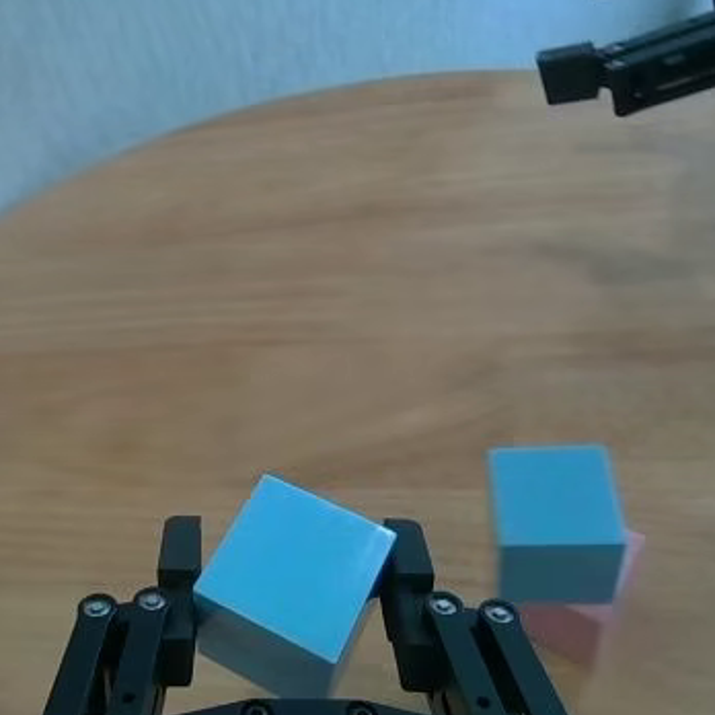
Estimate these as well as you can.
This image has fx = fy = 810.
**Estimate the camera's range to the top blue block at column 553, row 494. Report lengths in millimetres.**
203 mm

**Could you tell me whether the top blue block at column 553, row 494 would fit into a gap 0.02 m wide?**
Nope

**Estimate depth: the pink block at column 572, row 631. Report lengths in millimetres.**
220 mm

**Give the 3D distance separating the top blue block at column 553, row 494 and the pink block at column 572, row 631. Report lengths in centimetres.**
4.6 cm

